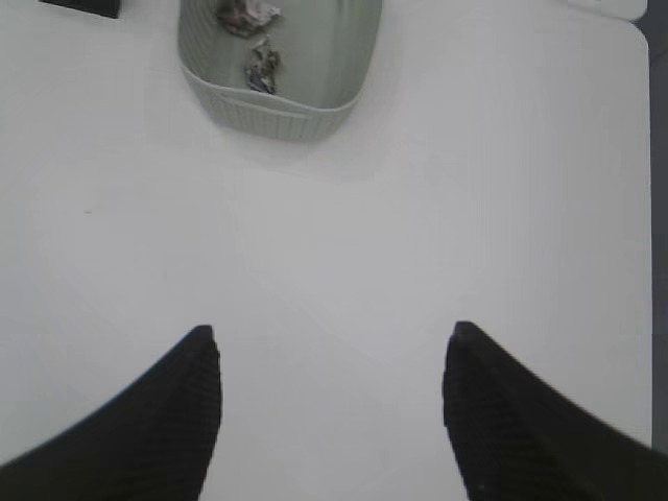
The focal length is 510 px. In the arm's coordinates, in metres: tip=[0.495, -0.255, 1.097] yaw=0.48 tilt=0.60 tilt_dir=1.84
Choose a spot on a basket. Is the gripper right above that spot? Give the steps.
Basket: pixel (273, 104)
Spot straight below the gripper: (270, 320)
Error right in the image ≈ -0.002 m
Error up in the image ≈ 0.165 m
Image right, in the arm's axes = (cos(yaw), sin(yaw)) = (cos(0.48), sin(0.48)) = (0.887, 0.462)
Image up, in the arm's axes = (-sin(yaw), cos(yaw)) = (-0.462, 0.887)
Move = error right × image right + error up × image up = -0.002 × (0.887, 0.462) + 0.165 × (-0.462, 0.887) = (-0.078, 0.145) m
Target = tip + move = (0.495, -0.255) + (-0.078, 0.145) = (0.417, -0.110) m
Distance to move = √((-0.078)² + 0.145²) = 0.165 m
Lined up (within 0.02 m)? 0.165 ≥ 0.02, so no
